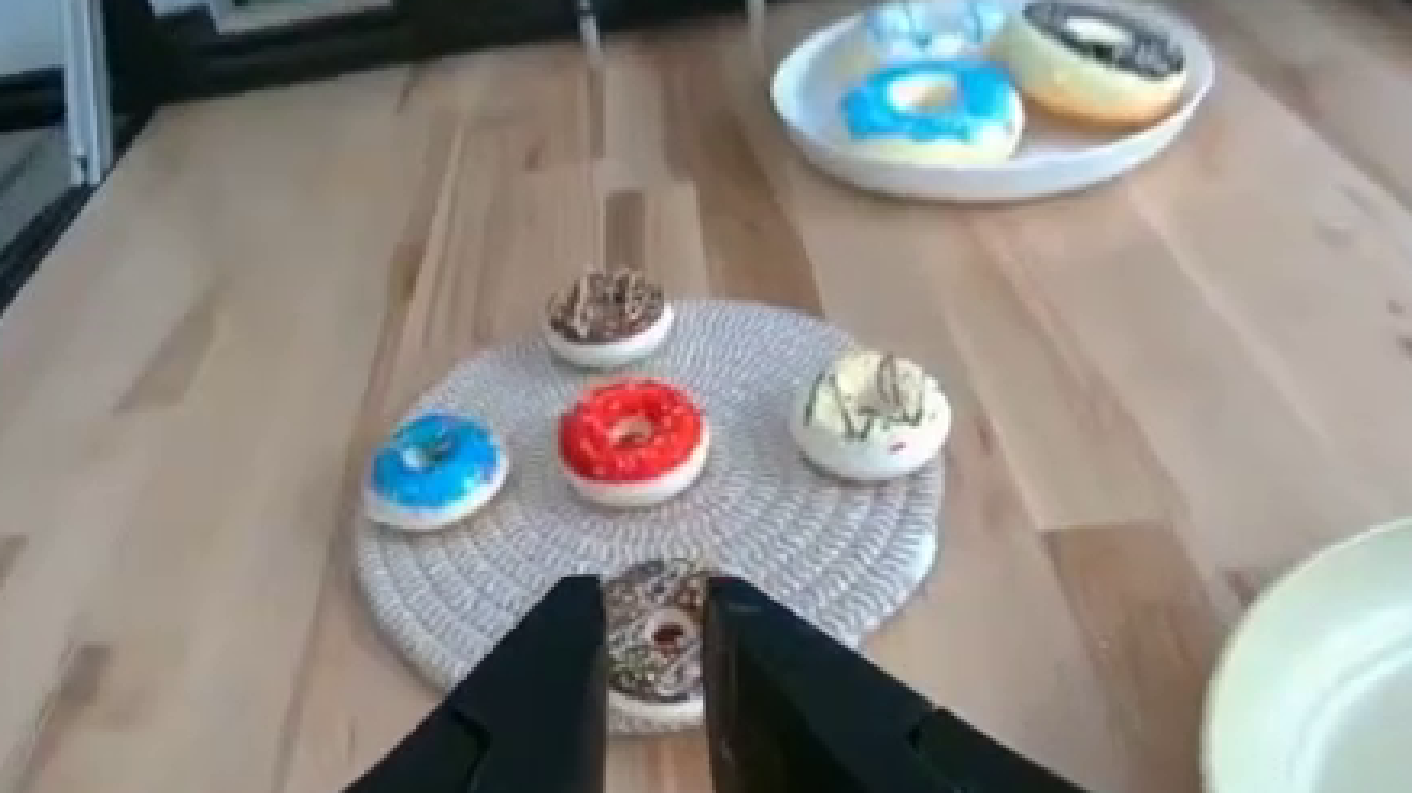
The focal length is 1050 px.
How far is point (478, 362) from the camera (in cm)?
41.3
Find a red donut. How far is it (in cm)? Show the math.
Location: (633, 420)
Edges: (559, 431), (704, 431)
Size in the image = 704 - 559 = 145 px
Real size ≈ 4.6 cm
Depth = focal length · real size / size in the image = 1050 · 4.6 / 145 = 33.3 cm
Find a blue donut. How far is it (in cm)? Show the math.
Location: (440, 452)
Edges: (375, 460), (501, 460)
Size in the image = 501 - 375 = 126 px
Real size ≈ 4.2 cm
Depth = focal length · real size / size in the image = 1050 · 4.2 / 126 = 35.0 cm
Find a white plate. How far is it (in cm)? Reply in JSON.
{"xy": [1071, 159], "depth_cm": 42.4}
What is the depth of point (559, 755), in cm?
6.8
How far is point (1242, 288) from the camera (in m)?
0.37
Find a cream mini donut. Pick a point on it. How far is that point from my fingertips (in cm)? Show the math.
Where the fingertips would meet: at (665, 618), depth ≈ 10.9 cm
Cream mini donut: at (872, 417), depth ≈ 32.0 cm
Forward = object depth - fingertip depth = 32.0 - 10.9 = 21.1 cm
Right of the fingertips ≈ 8.4 cm
Down from the fingertips ≈ -2.5 cm
Straight-line distance = √(forward² + right² + down²) = √(21.1² + 8.4² + (-2.5)²) = 22.8 cm
